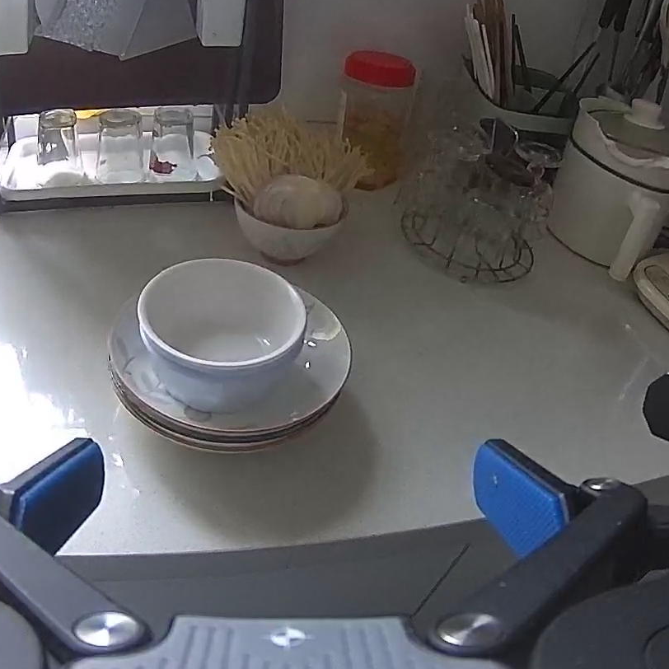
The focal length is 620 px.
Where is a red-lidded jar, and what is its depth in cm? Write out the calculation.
Location: (371, 114)
Opposite edges: (339, 116), (405, 123)
Size in pixels = sqrt((405 - 339)^2 + (123 - 116)^2) = 66 px
True size ≈ 8.7 cm
Distance from the camera = focal length * true size / size in pixels = 620 * 8.7 / 66 = 81.7 cm
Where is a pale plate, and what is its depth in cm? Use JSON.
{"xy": [316, 378], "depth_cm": 45.3}
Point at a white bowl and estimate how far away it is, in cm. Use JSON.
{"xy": [220, 323], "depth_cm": 49.2}
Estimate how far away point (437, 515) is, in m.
0.435
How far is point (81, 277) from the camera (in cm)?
59.4
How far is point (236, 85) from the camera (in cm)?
66.8
